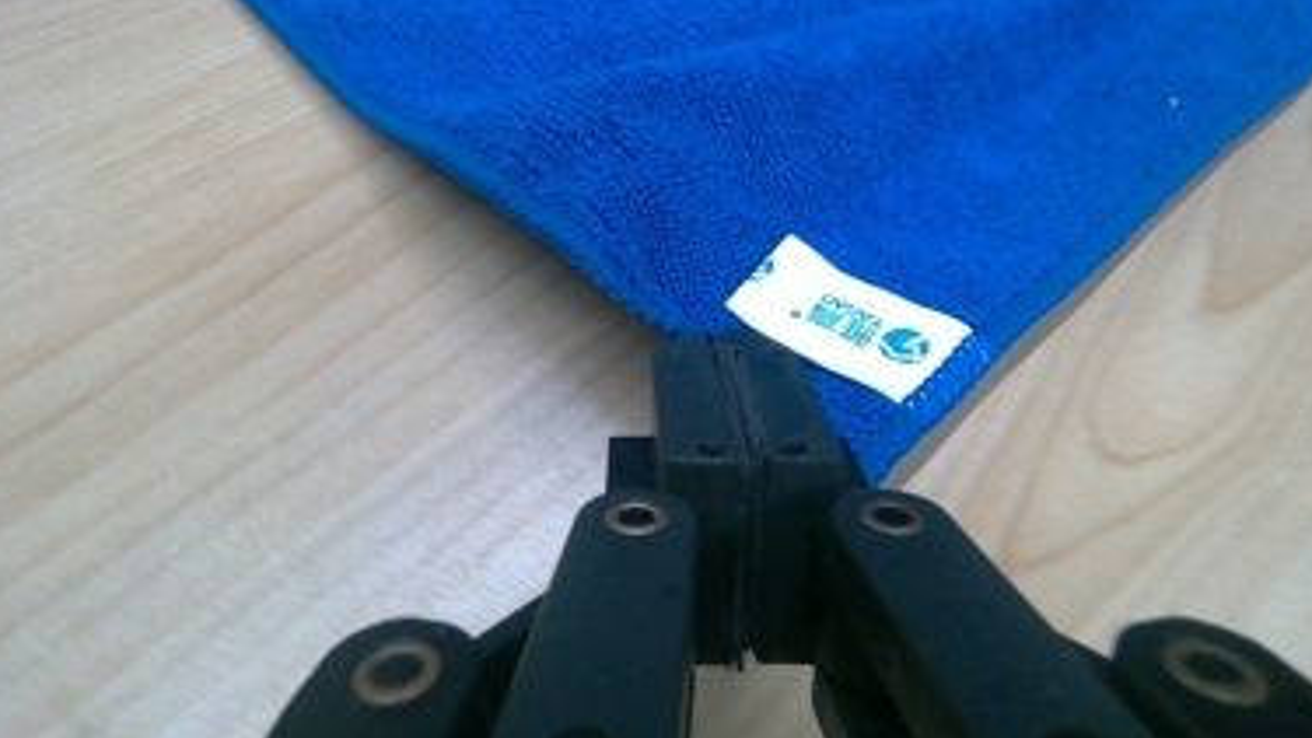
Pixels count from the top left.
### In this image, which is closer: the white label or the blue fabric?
The white label.

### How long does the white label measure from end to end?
About 1.3 inches.

